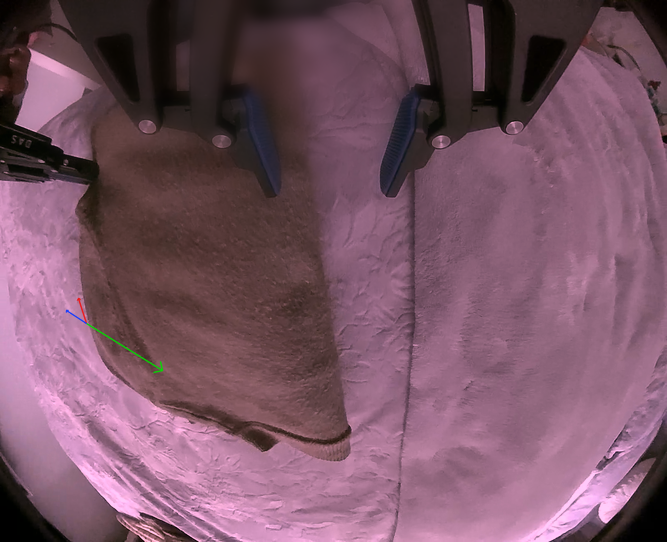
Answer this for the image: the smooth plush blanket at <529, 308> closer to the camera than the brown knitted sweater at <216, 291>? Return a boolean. False
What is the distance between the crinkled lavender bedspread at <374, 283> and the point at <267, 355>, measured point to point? 9.1 centimetres
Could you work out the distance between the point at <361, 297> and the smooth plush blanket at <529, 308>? 14.9 centimetres
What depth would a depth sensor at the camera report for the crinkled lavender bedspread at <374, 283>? 18.4 centimetres
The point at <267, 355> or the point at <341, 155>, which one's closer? The point at <267, 355>
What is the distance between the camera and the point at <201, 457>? 21.4 centimetres
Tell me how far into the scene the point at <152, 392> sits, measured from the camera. 17.8 centimetres
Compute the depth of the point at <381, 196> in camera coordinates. 17.8 centimetres
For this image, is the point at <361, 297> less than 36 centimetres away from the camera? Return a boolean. True
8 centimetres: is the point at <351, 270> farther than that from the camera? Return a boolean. True
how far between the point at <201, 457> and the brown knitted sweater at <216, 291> 25.3 centimetres
